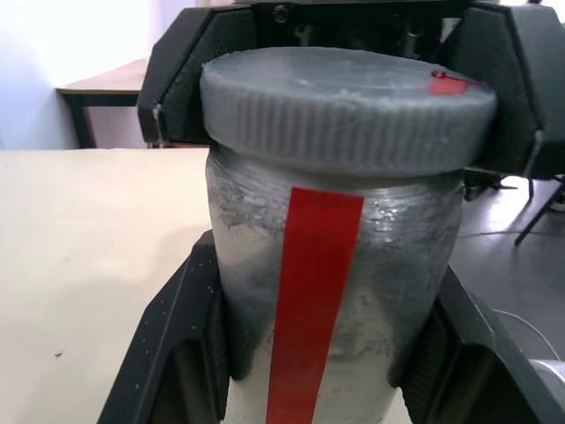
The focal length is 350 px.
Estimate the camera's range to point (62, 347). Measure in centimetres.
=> ~23.6 cm
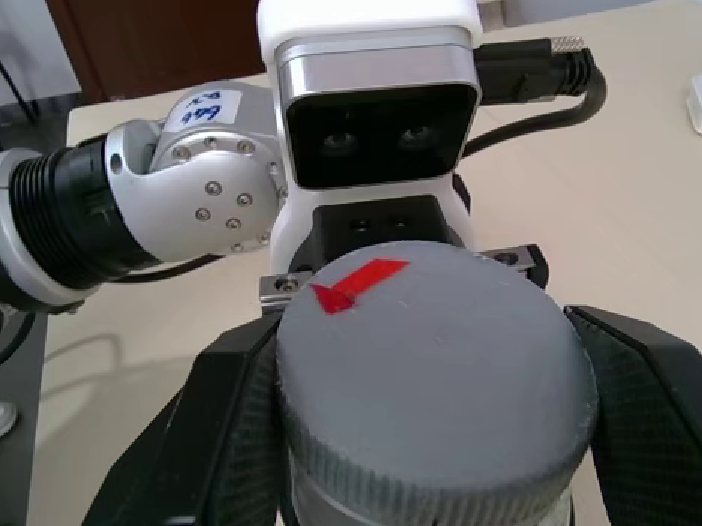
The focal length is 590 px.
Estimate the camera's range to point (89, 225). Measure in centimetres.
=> ~22.6 cm
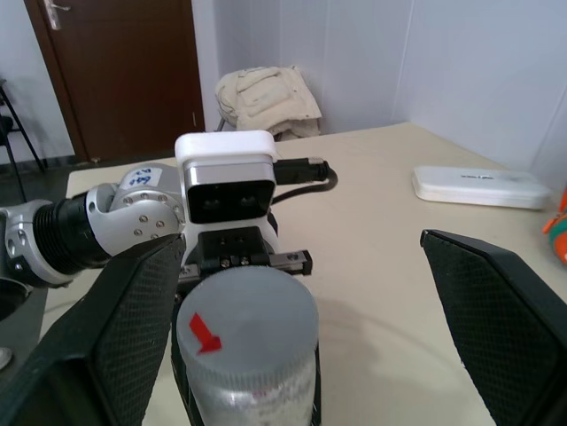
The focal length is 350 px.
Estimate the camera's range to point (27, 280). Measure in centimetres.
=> ~25.5 cm
